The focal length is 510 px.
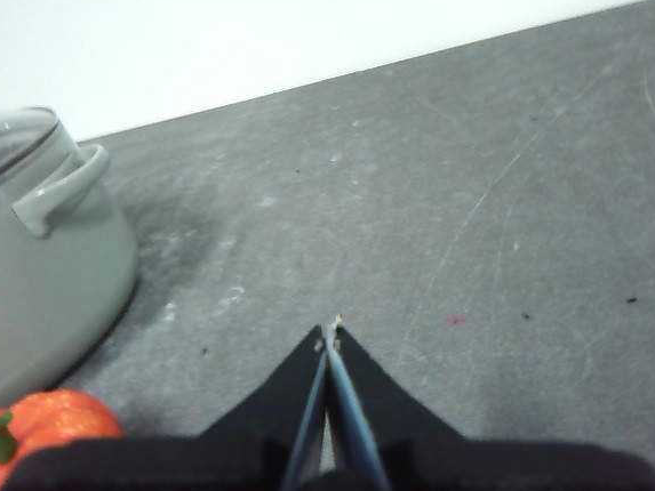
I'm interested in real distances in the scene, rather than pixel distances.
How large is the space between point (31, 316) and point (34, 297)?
0.011 m

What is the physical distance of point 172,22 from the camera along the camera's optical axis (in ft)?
2.394

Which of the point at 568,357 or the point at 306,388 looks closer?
the point at 306,388

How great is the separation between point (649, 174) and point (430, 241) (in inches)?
6.01

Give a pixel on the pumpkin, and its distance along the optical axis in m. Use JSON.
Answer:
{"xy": [23, 440], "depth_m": 0.235}

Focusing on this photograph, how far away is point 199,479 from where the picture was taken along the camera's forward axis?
52 mm

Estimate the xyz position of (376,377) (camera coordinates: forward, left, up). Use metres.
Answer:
(0.100, -0.009, -0.025)

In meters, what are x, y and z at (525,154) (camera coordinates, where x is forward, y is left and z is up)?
(0.415, -0.159, 0.073)

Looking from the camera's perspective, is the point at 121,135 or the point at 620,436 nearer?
the point at 620,436

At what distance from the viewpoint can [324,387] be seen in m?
0.113

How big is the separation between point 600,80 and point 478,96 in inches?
4.41

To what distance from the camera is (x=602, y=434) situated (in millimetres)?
216

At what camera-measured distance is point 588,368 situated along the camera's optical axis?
243mm

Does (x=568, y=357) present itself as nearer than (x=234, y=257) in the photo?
Yes

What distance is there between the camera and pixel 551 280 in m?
0.295

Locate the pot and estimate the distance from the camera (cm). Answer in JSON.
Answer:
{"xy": [23, 275], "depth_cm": 29.7}

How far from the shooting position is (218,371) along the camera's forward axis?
311 millimetres

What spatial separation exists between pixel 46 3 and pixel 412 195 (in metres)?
0.637

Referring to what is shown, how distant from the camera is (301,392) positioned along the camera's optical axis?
0.093m
